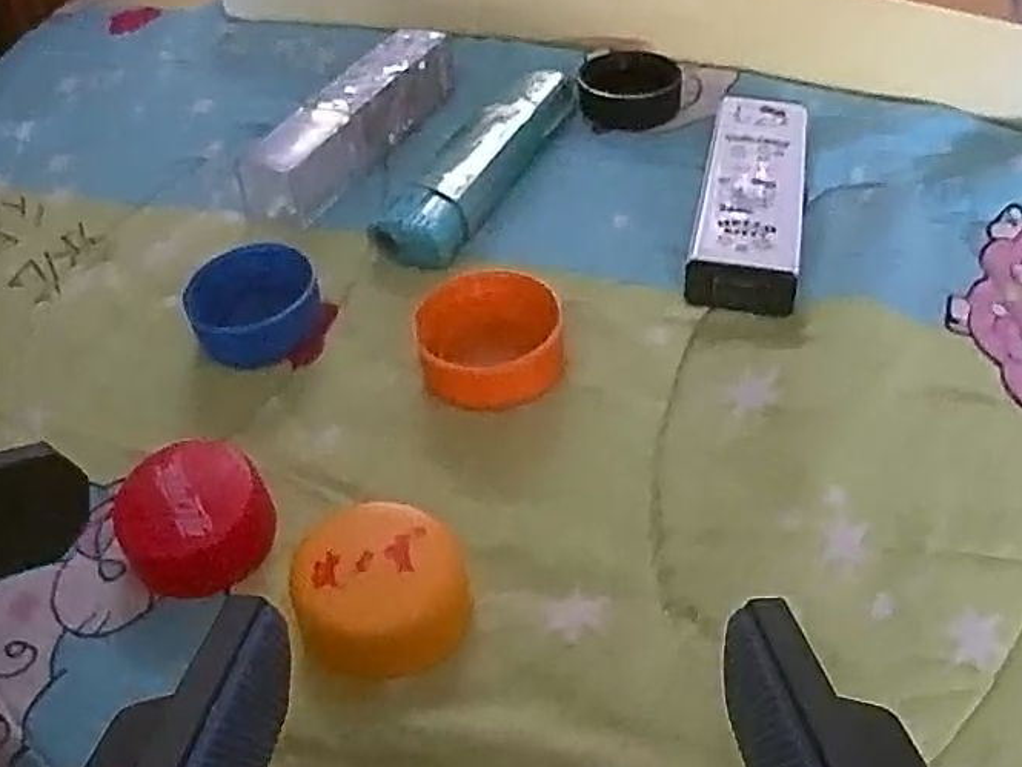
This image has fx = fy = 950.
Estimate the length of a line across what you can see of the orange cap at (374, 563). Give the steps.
Physical span ≈ 3.0 cm
Endpoints: (364, 502), (393, 675)
Span in pixels = √((393 - 364)² + (675 - 502)²) = 175 px
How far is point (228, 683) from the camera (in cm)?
9.7
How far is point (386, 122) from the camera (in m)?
0.26
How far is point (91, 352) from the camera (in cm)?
21.0
